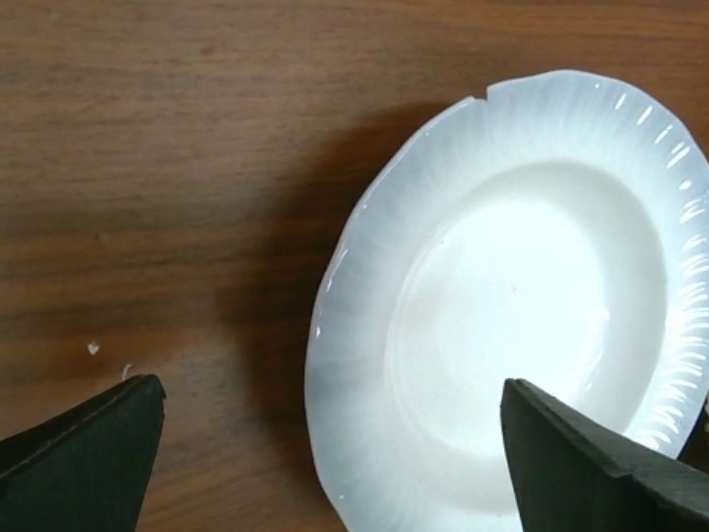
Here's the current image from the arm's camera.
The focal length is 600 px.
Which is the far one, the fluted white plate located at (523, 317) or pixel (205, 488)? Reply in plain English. Given the fluted white plate located at (523, 317) and pixel (205, 488), the farther one from the lens is the fluted white plate located at (523, 317).
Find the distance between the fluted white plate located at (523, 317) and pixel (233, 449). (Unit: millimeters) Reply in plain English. The direct distance between the fluted white plate located at (523, 317) and pixel (233, 449) works out to 135 mm.
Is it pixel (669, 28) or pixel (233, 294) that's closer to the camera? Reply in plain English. In the depth comparison of pixel (669, 28) and pixel (233, 294), the closer one is pixel (233, 294).
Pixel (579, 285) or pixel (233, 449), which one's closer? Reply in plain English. Between pixel (233, 449) and pixel (579, 285), the lens is nearest to pixel (233, 449).
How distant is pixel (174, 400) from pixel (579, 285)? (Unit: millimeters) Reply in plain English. Going straight from pixel (579, 285) to pixel (174, 400) covers 180 mm.
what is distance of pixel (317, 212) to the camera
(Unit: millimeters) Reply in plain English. Pixel (317, 212) is at a depth of 228 mm.
